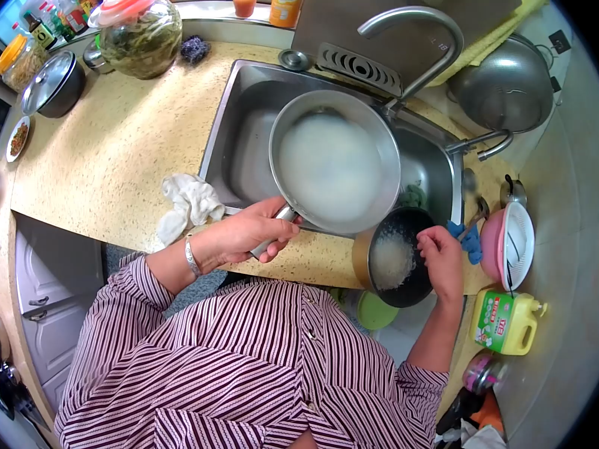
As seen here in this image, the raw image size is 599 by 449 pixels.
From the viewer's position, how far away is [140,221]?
41.3 centimetres

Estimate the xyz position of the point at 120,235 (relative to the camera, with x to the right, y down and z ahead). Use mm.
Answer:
(-395, 24, 398)

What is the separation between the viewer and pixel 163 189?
0.408 meters

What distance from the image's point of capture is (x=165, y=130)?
0.426 metres

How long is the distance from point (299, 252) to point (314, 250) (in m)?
0.034

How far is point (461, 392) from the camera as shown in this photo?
0.606 metres

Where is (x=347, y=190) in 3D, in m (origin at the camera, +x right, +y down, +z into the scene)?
(0.084, -0.059, 0.392)

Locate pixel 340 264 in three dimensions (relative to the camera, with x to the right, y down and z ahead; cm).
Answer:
(9.3, 8.9, 50.3)

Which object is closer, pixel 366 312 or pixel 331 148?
pixel 331 148

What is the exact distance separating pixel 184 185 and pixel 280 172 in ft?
0.684

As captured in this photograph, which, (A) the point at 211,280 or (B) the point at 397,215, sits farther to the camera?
(A) the point at 211,280

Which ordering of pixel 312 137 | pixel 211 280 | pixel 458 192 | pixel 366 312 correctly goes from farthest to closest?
pixel 211 280, pixel 366 312, pixel 458 192, pixel 312 137

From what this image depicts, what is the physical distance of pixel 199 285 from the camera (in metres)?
1.155

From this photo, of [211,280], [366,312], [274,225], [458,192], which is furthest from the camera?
[211,280]

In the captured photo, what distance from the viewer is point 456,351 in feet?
2.058

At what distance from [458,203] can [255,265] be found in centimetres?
63.5

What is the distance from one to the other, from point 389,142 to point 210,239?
1.157ft

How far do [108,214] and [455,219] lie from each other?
95.4 centimetres

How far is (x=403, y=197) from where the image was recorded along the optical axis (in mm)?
741

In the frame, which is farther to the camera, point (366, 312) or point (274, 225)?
point (366, 312)

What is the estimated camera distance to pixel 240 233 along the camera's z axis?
280mm

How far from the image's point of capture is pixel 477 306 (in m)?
0.600

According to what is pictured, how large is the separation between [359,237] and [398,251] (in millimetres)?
107
